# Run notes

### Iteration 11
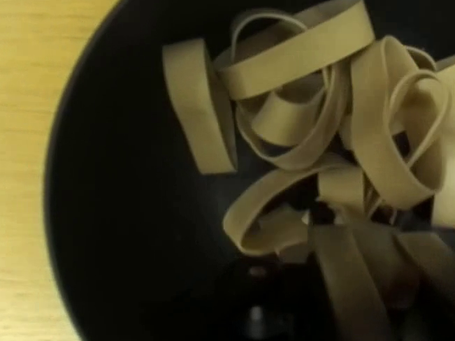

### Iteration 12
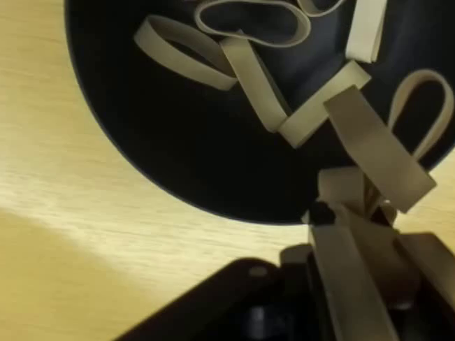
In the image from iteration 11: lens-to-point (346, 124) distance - 164 millimetres.
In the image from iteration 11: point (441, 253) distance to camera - 129 millimetres.
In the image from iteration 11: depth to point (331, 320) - 93 millimetres.
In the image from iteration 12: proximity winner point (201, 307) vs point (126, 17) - Point (201, 307).
